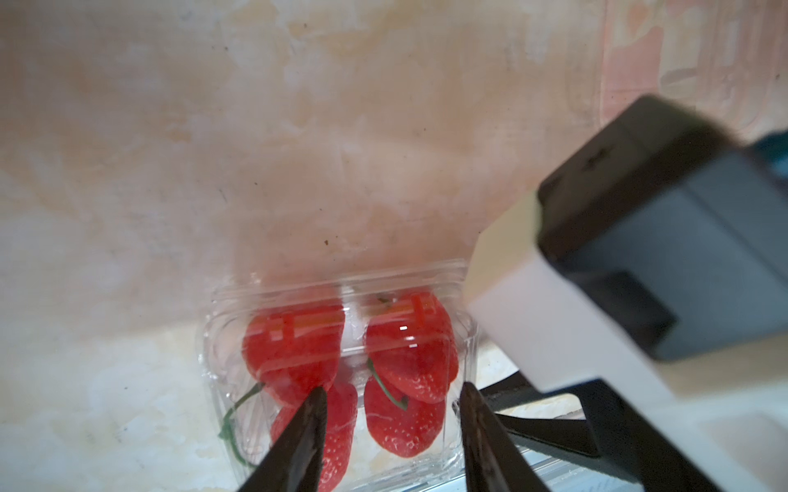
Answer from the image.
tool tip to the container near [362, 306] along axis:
4.4 centimeters
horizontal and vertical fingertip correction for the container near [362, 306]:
Left 1.3 centimeters, up 0.1 centimeters
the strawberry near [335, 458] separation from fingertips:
3.9 centimeters
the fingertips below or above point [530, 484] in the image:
Above
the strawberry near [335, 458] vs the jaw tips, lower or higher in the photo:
Lower
